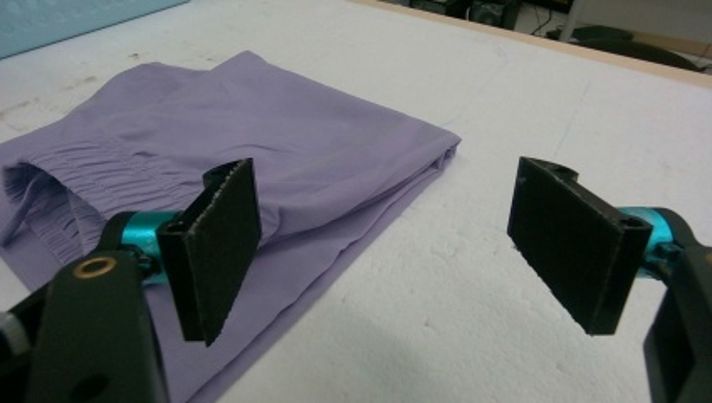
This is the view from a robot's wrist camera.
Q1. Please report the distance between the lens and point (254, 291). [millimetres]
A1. 166 millimetres

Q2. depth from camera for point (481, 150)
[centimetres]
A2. 24.2 centimetres

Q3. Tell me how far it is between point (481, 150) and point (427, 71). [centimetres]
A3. 11.6 centimetres

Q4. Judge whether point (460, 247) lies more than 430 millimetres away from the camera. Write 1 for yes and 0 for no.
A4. 0

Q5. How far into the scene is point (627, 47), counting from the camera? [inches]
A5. 35.8 inches

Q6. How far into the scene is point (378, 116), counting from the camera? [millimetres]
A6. 240 millimetres

